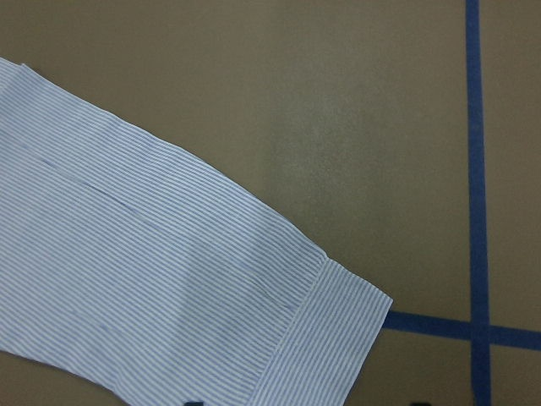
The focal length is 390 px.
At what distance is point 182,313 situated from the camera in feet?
0.72

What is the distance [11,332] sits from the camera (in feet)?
0.73

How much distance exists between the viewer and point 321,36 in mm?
290

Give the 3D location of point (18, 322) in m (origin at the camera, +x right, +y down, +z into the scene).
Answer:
(-0.146, 0.070, 0.225)

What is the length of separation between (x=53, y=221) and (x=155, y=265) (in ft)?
0.24

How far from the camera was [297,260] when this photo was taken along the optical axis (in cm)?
23.1

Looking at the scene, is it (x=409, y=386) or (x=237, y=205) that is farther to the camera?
(x=237, y=205)

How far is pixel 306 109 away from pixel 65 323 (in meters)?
0.20

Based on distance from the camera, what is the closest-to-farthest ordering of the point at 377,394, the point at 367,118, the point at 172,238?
the point at 377,394 → the point at 172,238 → the point at 367,118

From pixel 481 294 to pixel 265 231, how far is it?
0.415 ft

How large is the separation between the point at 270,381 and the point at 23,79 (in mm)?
274

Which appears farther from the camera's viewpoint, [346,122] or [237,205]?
[346,122]

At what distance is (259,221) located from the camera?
237mm

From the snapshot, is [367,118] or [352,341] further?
[367,118]

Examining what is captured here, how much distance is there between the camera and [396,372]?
0.21 m

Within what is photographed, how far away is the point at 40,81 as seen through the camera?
287mm

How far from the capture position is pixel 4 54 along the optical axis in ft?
0.98

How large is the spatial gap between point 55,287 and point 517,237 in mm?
271

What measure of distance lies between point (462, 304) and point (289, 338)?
0.324ft

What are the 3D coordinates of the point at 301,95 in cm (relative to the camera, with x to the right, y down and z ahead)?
(2.1, -7.4, 27.3)

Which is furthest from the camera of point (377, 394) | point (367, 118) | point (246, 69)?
point (246, 69)

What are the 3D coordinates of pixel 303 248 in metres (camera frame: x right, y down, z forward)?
(0.019, 0.028, 0.233)

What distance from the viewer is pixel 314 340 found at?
0.21m
